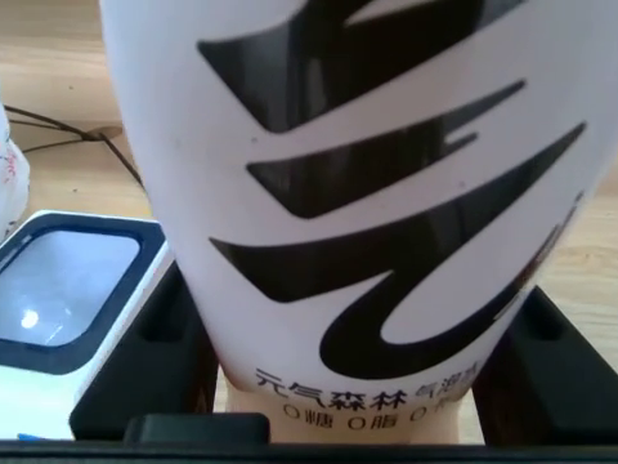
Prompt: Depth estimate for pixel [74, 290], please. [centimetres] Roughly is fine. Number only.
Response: 20

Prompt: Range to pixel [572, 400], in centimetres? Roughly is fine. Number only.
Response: 7

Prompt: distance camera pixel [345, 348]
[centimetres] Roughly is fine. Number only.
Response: 7

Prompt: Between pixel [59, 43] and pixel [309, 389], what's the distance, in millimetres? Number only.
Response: 574

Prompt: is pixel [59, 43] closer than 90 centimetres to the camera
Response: Yes.

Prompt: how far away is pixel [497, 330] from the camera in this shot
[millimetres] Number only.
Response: 75

